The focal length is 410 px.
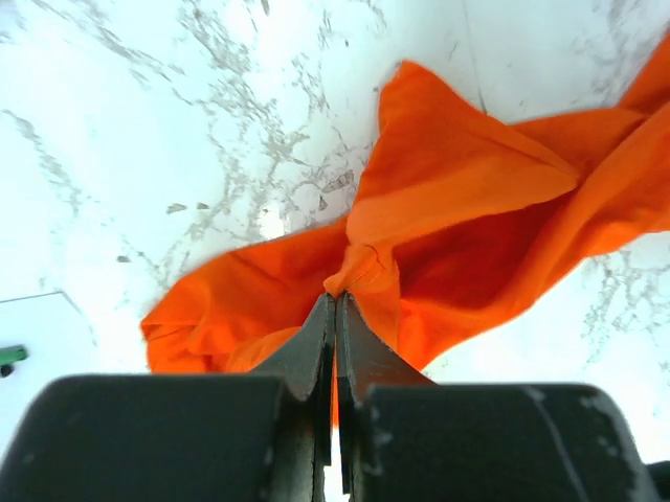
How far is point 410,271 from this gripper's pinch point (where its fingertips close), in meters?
0.152

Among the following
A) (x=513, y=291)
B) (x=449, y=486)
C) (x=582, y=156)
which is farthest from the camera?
(x=582, y=156)

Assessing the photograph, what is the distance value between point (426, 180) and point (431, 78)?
0.248 ft

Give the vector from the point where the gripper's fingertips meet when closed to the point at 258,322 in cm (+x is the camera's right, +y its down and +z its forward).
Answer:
(-5.8, 3.2, 14.8)

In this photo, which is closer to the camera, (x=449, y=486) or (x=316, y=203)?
(x=449, y=486)

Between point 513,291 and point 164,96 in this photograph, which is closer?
point 513,291

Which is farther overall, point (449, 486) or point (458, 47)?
point (458, 47)

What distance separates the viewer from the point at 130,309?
334 millimetres

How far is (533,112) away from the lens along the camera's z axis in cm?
29.4

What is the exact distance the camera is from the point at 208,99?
11.73 inches

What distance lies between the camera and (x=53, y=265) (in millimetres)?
327

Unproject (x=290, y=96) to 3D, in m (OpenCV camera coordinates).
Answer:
(-0.037, -0.113, 0.296)

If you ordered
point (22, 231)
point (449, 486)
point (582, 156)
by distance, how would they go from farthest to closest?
point (22, 231)
point (582, 156)
point (449, 486)

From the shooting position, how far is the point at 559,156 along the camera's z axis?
0.933 ft

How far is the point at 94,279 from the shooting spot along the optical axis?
329mm

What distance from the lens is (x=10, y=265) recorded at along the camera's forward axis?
32.8 cm

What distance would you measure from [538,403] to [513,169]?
0.828 feet

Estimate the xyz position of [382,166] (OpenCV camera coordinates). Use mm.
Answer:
(29, -59, 282)

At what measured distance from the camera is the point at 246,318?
0.296m

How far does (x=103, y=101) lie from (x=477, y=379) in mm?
364

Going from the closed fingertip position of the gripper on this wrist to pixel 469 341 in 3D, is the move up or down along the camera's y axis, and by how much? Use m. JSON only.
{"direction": "down", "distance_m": 0.054}

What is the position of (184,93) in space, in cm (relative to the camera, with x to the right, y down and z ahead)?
(-11.4, -11.6, 29.7)

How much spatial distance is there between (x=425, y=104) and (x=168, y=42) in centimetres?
18.8

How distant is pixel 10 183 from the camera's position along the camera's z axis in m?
0.314

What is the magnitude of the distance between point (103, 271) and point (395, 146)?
249 mm

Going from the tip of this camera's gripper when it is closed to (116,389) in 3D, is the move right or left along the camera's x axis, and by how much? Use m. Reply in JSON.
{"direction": "left", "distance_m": 0.017}

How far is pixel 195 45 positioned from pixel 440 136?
18.5 cm
